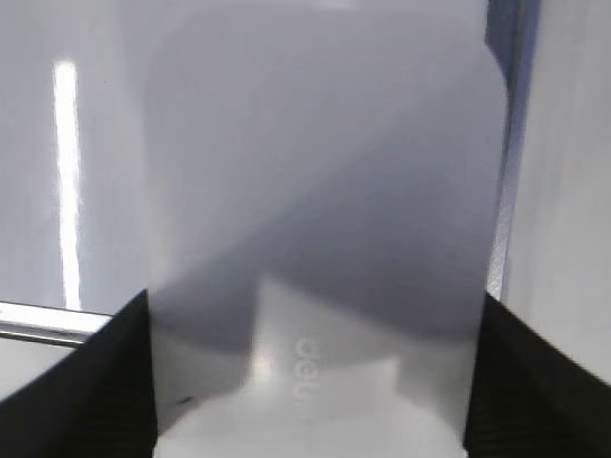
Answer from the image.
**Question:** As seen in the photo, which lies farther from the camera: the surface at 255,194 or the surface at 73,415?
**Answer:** The surface at 255,194.

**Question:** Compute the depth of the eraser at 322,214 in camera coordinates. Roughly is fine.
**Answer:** 10 cm.

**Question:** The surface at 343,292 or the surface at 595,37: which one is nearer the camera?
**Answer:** The surface at 343,292.

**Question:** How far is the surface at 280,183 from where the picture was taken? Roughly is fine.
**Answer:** 9 cm.

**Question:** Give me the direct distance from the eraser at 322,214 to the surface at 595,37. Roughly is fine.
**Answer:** 17 cm.

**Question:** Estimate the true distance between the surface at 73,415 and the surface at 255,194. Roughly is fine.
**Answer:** 4 cm.

